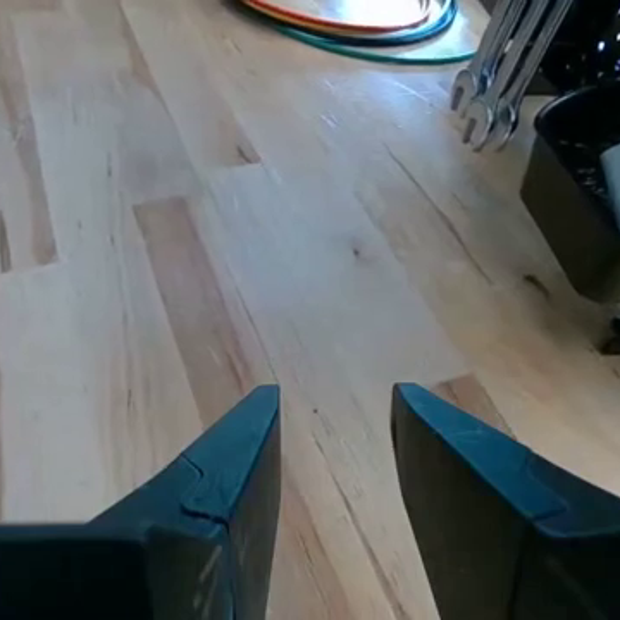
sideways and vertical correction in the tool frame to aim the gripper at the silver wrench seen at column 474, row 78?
right 9.7 cm, up 6.9 cm

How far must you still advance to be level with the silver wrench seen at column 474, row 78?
25.4 cm

